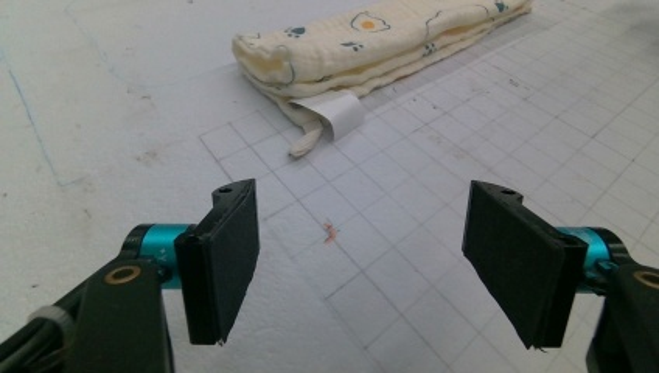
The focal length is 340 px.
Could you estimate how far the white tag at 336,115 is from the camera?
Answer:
Roughly 19.4 centimeters from the viewpoint.
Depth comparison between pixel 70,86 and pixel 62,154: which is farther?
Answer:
Pixel 70,86 is deeper.
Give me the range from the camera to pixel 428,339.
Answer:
I'd estimate 13.2 centimeters.
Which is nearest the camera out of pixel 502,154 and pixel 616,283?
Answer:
That would be pixel 616,283.
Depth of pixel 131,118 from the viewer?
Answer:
Estimated at 20.2 centimeters.
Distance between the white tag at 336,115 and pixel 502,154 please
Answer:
I get 10.2 centimeters.
